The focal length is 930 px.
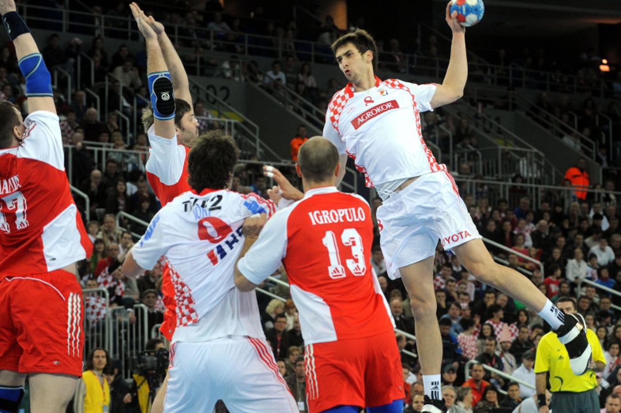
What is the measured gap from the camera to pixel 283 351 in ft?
42.9

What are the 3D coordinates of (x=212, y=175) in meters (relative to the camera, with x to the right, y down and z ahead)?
(-0.58, -0.18, 5.54)

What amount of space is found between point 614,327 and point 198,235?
39.8ft

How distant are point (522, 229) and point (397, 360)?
14746 millimetres

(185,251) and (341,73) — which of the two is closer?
(185,251)

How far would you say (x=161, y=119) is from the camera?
20.3 ft

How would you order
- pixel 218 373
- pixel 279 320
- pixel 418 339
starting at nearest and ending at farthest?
pixel 218 373
pixel 418 339
pixel 279 320

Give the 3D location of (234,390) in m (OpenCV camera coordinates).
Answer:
(-0.43, 1.05, 5.29)

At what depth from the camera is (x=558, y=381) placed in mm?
11719

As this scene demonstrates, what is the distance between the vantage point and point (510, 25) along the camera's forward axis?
1272 inches

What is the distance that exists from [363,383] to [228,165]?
1501 mm

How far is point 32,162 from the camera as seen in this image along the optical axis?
5.71 m

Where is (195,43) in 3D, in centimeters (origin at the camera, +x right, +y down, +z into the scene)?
(-285, -403, 2305)

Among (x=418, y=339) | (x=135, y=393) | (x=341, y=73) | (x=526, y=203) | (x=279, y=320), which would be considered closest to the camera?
(x=418, y=339)

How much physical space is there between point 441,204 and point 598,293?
13469 mm

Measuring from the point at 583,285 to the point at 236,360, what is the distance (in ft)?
49.2

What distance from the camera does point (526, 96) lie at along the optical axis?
2850cm

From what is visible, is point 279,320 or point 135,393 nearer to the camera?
point 135,393

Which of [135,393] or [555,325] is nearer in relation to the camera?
[555,325]

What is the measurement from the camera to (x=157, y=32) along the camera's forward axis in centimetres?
671

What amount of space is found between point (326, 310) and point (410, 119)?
7.55 feet

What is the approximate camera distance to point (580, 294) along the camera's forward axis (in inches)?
722

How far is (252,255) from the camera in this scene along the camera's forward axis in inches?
207
